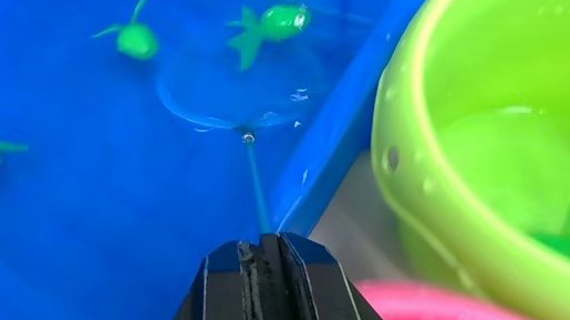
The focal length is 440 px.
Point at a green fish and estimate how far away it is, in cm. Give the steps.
Location: (270, 27)
Endpoints: (232, 47), (291, 6)
Size in pixels = sqrt((291 - 232)^2 + (47 - 6)^2) = 72 px
Actual size: about 3.4 cm
Distance from the camera = focal length * actual size / size in pixels = 440 * 3.4 / 72 = 20.8 cm
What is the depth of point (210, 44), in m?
0.22
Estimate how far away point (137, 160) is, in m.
0.21
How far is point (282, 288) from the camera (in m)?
0.07
